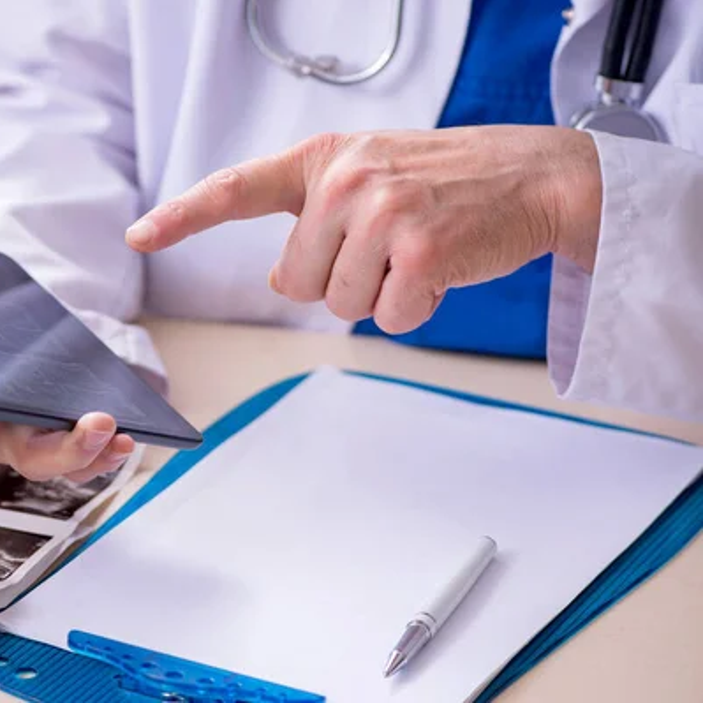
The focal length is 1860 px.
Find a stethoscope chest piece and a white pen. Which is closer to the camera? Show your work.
Stethoscope chest piece: at (619, 113), depth ≈ 101.4 cm
White pen: at (441, 605), depth ≈ 81.2 cm
Compare the depths: 81.2 < 101.4
Closer to the camera: white pen
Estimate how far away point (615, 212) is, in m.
0.903
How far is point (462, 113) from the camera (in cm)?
105.6
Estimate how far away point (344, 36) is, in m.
1.080
